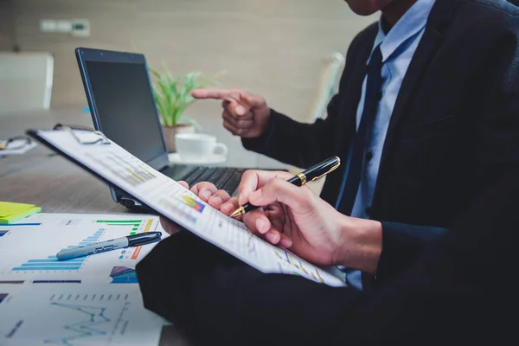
Which lies at a shorter distance from the camera: the laptop or the black and gold pen at (x=300, y=180)? Answer: The black and gold pen.
the black and gold pen at (x=300, y=180), width Answer: 14 mm.
How long is it, the clipboard? Answer: 331 mm.
how big is the white coffee cup lengthwise Answer: 102 mm.
Measure the laptop for me, longest side. Answer: 341 mm.
How far away does the white saucer sit from the point where this was shot? Answer: 944 mm.
